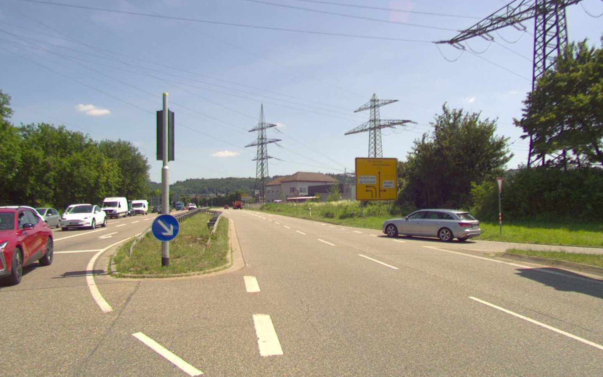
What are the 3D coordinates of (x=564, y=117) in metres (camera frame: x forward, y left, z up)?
(27.45, -17.14, 4.48)

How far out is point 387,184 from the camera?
3415 centimetres

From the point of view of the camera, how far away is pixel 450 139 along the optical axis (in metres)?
34.3

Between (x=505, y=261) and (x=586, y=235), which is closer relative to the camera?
(x=505, y=261)

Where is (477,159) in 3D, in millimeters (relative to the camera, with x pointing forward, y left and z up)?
(32684, -13738, 2198)

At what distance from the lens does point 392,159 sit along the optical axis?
34.4m

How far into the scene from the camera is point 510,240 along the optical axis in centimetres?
1957

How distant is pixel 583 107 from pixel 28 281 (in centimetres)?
2774

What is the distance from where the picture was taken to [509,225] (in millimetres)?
23851

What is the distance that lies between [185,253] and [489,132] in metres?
28.9

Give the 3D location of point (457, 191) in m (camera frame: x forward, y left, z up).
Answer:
(36.49, -13.68, -0.24)

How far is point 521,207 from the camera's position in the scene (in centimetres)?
2630

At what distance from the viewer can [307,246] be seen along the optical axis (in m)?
14.9

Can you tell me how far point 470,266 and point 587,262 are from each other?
2723 millimetres

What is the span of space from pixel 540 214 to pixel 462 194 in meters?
7.71

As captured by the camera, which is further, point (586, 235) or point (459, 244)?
point (586, 235)

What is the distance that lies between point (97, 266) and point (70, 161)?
4097cm

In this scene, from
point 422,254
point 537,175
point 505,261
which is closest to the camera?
point 505,261

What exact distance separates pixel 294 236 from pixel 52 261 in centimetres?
1145

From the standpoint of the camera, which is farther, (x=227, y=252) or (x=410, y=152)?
(x=410, y=152)

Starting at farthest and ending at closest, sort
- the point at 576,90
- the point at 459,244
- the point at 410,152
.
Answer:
the point at 410,152
the point at 576,90
the point at 459,244

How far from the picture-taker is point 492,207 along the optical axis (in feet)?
88.5

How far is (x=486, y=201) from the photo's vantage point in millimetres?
27289
